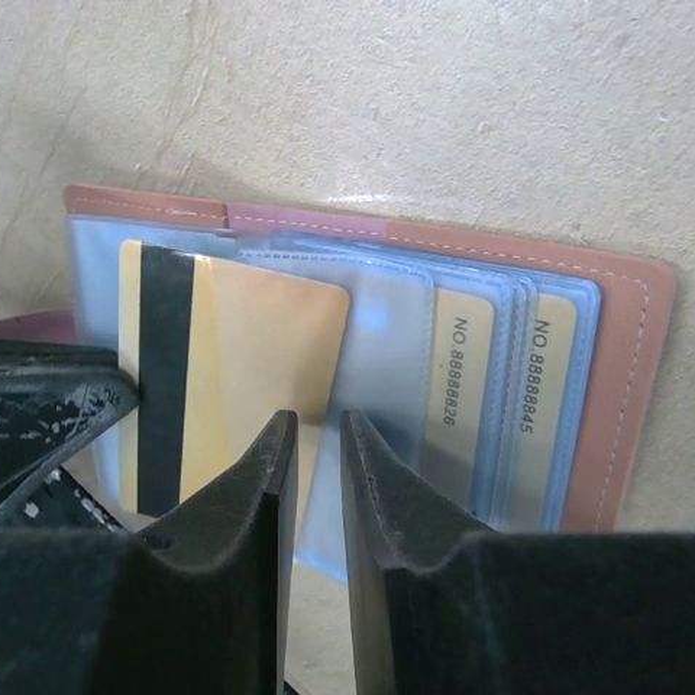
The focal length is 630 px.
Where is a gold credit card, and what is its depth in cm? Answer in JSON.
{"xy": [230, 326], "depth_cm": 15.6}
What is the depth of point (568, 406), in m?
0.125
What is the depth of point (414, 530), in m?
0.078
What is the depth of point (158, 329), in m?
0.160
